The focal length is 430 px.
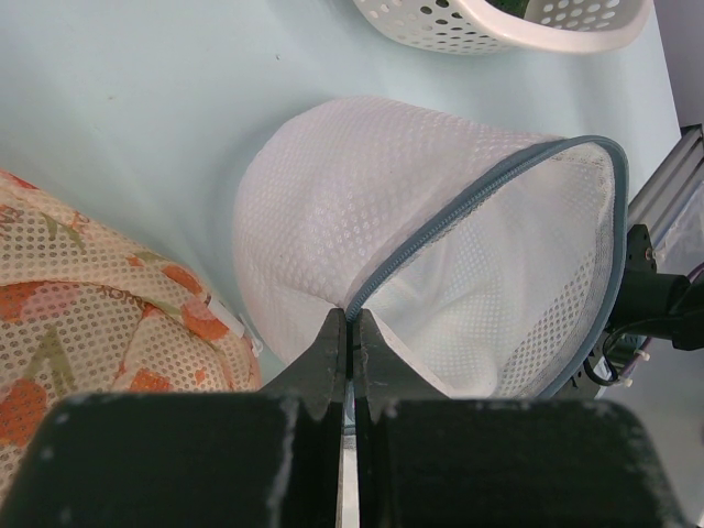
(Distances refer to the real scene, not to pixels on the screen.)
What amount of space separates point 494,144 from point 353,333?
0.078 m

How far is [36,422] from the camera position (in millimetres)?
143

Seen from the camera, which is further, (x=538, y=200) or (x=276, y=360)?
(x=276, y=360)

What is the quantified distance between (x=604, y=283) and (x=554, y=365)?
0.156ft

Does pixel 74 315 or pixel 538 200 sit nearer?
pixel 74 315

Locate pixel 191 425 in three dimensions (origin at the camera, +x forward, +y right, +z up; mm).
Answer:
(33, -13, -12)

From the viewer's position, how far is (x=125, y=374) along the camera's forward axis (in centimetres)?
16.5

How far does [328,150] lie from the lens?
0.187 meters

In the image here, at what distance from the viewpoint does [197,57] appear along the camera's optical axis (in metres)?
0.214

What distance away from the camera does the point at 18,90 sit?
17.5 centimetres

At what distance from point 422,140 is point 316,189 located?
46mm

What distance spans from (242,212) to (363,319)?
0.095 m

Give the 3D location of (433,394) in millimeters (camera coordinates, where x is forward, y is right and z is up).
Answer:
(80, 14, -24)

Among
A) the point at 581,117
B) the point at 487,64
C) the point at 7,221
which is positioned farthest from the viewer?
the point at 581,117

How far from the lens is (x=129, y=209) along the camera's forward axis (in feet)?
0.656

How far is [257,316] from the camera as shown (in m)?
0.200

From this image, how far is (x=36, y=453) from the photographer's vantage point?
0.032 m
